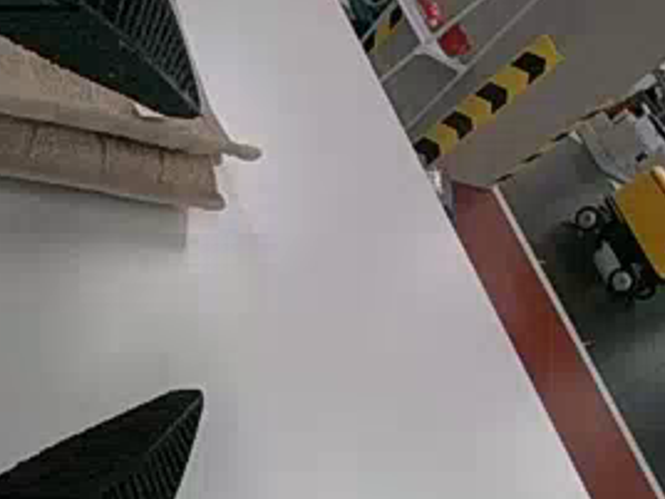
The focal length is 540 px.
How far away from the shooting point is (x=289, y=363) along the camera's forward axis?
0.295 metres

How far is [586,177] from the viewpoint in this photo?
518.5 cm

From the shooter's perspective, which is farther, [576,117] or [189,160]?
[576,117]

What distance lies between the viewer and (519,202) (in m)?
3.348

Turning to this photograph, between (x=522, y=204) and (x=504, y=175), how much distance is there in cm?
56.7

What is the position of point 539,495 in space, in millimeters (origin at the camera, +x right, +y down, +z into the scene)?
(151, 181, 375)

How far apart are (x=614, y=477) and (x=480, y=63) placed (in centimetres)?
191.1

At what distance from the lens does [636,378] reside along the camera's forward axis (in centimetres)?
311.4

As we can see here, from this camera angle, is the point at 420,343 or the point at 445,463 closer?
the point at 445,463

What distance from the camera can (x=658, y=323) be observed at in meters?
4.136

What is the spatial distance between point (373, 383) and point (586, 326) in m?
3.066

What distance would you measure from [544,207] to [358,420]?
3.695 metres

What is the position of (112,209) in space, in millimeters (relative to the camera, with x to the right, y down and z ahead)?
(-103, -19, 276)

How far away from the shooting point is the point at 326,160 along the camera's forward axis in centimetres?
42.6

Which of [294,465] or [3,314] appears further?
[294,465]

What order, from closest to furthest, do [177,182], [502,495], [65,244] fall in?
1. [65,244]
2. [177,182]
3. [502,495]

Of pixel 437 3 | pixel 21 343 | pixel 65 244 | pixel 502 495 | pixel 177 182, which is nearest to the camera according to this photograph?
pixel 21 343

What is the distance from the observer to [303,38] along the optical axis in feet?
1.682

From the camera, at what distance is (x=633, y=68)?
2.309 meters

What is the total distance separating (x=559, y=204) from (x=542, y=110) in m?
1.827

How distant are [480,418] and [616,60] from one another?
234.9 centimetres

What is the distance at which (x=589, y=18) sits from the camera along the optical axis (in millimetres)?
1895

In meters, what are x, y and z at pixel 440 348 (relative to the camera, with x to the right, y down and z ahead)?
(0.080, 0.074, 0.391)
